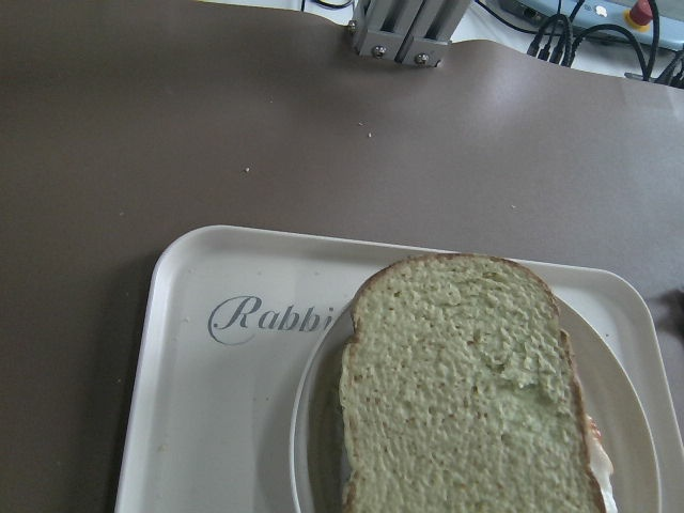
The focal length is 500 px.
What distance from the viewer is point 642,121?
0.42m

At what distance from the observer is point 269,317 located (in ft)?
0.88

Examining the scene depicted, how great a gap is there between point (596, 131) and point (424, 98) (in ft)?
0.49

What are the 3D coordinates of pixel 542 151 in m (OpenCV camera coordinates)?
(0.151, -0.082, 0.375)

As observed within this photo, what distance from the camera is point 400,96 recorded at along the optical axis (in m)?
0.36

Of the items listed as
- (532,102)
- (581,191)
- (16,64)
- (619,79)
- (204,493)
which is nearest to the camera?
(204,493)

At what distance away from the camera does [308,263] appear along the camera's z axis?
28.6 centimetres

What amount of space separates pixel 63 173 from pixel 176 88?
8.7 cm

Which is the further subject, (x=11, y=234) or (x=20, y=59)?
(x=20, y=59)

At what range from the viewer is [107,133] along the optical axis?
0.29 m

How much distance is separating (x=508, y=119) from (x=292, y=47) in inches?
6.68

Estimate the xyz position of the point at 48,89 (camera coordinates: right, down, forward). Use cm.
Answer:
(-17.1, -9.9, 28.8)

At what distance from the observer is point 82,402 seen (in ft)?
0.76

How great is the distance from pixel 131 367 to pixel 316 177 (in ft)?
0.50

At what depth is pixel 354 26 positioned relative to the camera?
0.36m

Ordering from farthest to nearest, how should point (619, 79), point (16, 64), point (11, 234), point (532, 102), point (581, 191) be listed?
1. point (619, 79)
2. point (532, 102)
3. point (581, 191)
4. point (16, 64)
5. point (11, 234)

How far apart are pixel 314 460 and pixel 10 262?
180 millimetres

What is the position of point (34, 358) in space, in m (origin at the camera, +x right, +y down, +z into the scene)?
(-0.144, 0.047, 0.232)

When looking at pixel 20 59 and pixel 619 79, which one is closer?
pixel 20 59

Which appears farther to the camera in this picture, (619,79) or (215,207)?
(619,79)

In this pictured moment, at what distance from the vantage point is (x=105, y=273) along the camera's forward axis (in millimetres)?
256

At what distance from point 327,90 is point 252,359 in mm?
192

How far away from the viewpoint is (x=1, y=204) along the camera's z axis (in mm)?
255
